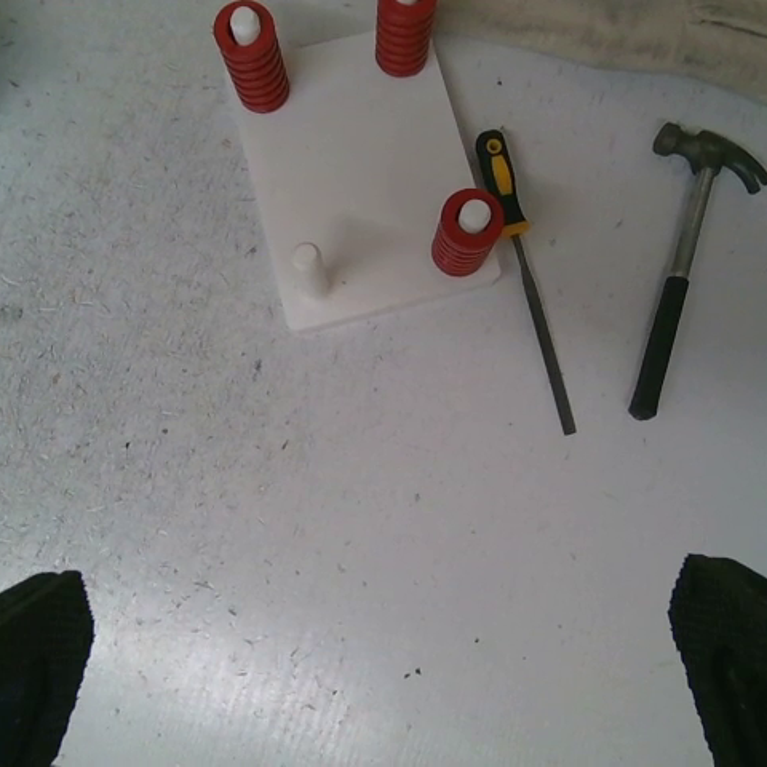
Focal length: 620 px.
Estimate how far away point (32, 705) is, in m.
0.083
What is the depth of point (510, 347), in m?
0.347
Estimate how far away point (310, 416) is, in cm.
34.3
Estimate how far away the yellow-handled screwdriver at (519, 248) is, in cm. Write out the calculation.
Actual span ~ 17.6 cm
Endpoints: (486, 131), (571, 434)
Span in pixels = sqrt((571 - 486)**2 + (434 - 131)**2) = 315 px
Distance from the camera = focal length * actual span / span in pixels = 620 * 17.6 / 315 = 34.6 cm
